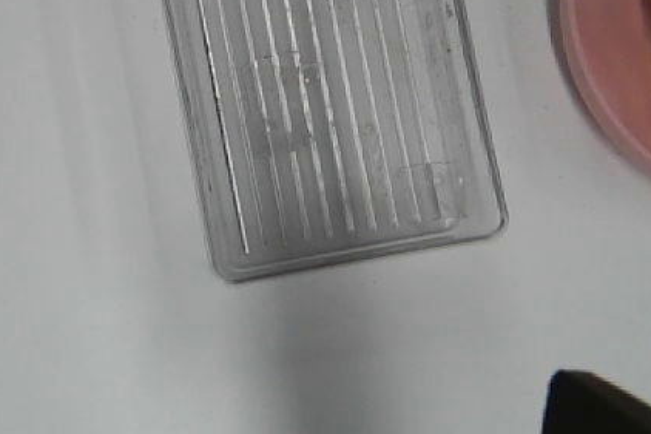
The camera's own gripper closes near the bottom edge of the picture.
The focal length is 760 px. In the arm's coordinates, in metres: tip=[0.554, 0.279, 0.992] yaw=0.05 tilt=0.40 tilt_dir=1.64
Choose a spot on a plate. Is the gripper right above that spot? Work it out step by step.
Plate: at (610, 19)
Going straight down, the gripper lands at: (226, 312)
Offset right in the picture: about 0.190 m
Offset up in the picture: about 0.150 m
Picture right, in the arm's axes = (cos(yaw), sin(yaw)) = (cos(0.05), sin(0.05)) = (0.999, 0.050)
Picture up, in the arm's axes = (-sin(yaw), cos(yaw)) = (-0.050, 0.999)
Move = offset right * picture right + offset up * picture up = 0.190 * (0.999, 0.050) + 0.150 * (-0.050, 0.999) = (0.182, 0.159) m
Target = tip + move = (0.554, 0.279) + (0.182, 0.159) = (0.736, 0.438) m
Length of the move = sqrt(0.182^2 + 0.159^2) = 0.242 m
Lined up (within 0.02 m)? 0.242 >= 0.02, so no
